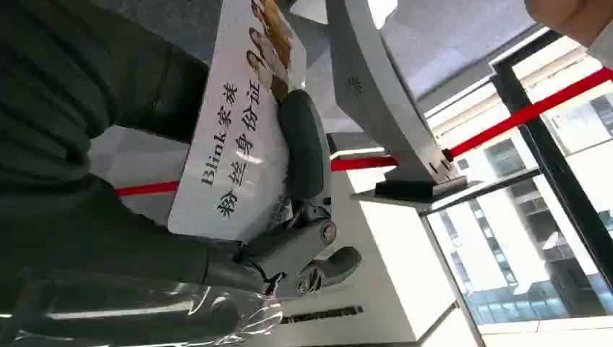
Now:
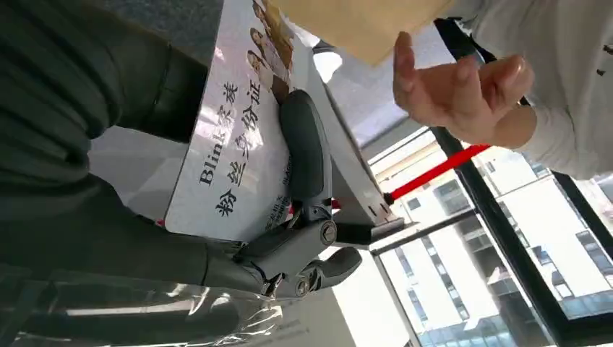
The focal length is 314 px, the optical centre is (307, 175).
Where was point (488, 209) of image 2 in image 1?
[553, 168]
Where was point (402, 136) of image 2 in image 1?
[455, 90]
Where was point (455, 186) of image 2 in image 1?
[512, 145]
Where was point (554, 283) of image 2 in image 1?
out of view
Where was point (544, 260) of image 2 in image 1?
[609, 226]
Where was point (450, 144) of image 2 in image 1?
[515, 97]
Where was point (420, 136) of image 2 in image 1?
[476, 89]
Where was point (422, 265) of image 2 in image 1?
[467, 228]
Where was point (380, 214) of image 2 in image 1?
[441, 171]
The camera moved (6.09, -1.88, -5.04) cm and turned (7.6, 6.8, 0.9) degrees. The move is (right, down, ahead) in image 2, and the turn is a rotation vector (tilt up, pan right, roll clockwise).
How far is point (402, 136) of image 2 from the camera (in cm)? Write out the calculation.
In image 1: (455, 90)
Lens distortion: small
Corrected for the turn = (455, 90) rotated by (-7.6, -6.8, -0.9) degrees = (408, 134)
Shift in x = 408 - 402 = 6 px, too small to triangulate
Depth by eye: about 372.8 cm
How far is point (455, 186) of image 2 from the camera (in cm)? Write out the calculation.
In image 1: (512, 145)
Lens distortion: small
Corrected for the turn = (512, 145) rotated by (-7.6, -6.8, -0.9) degrees = (462, 185)
Shift in x = 462 - 455 = 7 px, too small to triangulate
Depth by eye: about 358.0 cm
